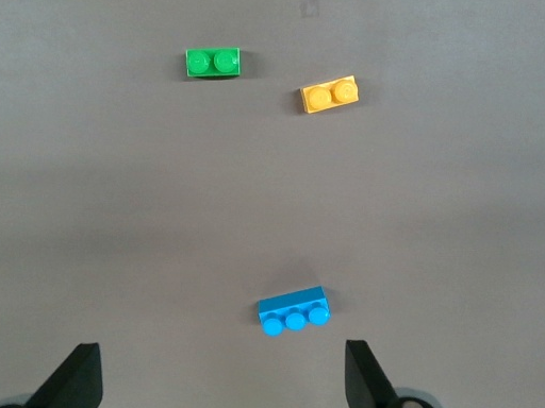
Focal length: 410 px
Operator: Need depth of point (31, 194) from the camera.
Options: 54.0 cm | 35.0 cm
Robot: 54.0 cm
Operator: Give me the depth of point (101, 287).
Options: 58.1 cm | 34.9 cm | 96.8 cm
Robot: 58.1 cm
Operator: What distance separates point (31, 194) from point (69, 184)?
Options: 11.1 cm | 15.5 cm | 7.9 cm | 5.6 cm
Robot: 5.6 cm
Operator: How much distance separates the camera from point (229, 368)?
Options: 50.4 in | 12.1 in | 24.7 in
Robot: 24.7 in
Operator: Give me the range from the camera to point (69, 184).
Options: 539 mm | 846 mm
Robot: 539 mm
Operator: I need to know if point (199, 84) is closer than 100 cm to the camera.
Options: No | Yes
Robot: Yes
